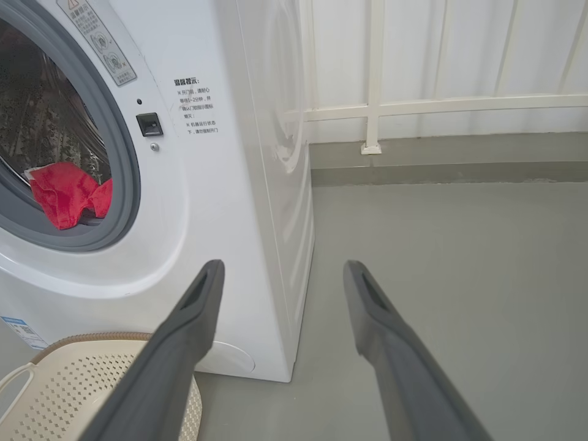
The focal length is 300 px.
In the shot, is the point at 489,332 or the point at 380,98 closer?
the point at 489,332

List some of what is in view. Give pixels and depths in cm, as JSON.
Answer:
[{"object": "white railing", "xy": [433, 104], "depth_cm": 89.4}]

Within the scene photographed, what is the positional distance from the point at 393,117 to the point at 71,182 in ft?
2.988

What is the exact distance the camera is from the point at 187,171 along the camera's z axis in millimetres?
269

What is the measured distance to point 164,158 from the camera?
28.5 cm

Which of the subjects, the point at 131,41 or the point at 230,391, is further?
the point at 230,391

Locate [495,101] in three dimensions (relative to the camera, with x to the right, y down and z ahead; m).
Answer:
(0.577, -0.341, 0.886)

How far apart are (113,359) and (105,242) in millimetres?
234

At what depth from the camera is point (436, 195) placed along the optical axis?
87.5 cm

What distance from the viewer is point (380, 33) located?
78.7 centimetres

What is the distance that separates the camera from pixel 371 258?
0.691m

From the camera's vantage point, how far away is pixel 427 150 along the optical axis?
3.171ft

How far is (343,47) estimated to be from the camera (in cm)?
83.7

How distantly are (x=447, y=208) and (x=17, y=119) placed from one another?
0.943 meters

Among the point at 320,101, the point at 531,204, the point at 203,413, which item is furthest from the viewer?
the point at 320,101

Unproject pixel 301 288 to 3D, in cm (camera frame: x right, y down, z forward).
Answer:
(1.2, 12.2, 54.4)

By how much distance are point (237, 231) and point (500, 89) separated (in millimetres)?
943

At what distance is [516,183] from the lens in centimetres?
88.1
